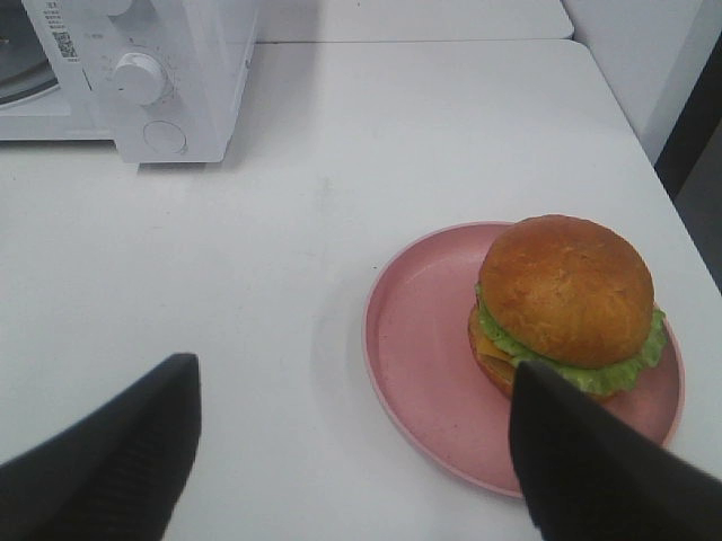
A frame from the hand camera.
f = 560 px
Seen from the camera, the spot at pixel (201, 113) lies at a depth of 48cm.
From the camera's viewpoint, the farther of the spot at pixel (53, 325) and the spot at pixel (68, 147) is the spot at pixel (68, 147).
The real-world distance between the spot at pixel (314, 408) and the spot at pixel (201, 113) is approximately 26cm.
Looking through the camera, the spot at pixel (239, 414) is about 37cm away.
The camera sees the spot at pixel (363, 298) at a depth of 43cm.
